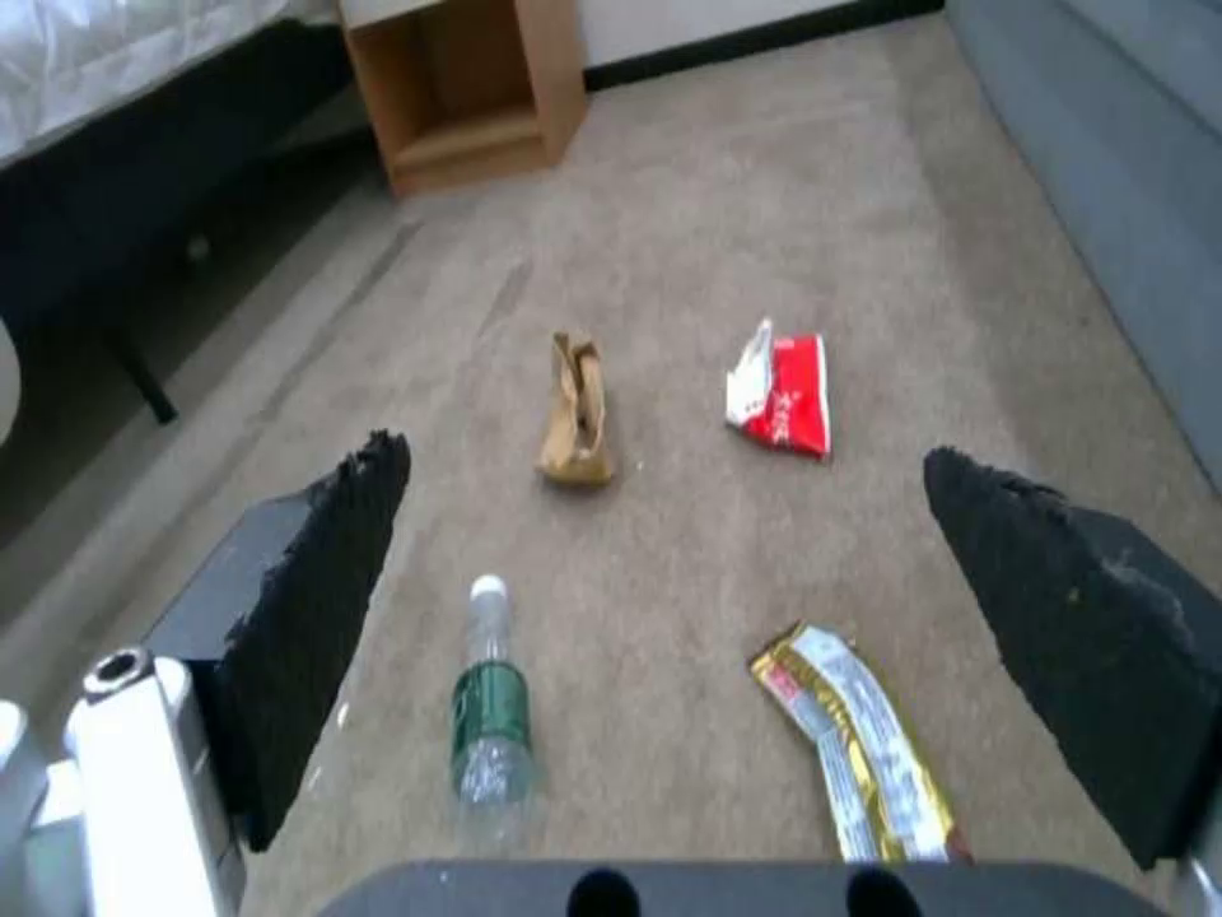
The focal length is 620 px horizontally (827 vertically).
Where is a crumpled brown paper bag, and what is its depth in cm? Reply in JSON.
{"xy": [574, 410], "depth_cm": 64.8}
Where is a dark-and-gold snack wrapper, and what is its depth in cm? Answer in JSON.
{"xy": [857, 741], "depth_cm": 39.4}
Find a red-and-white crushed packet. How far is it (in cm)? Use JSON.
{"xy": [780, 394], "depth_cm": 65.1}
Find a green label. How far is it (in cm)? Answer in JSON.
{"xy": [490, 715], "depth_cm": 43.8}
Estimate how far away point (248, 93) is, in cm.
115.0
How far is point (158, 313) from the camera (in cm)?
133.6
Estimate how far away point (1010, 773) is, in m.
0.395
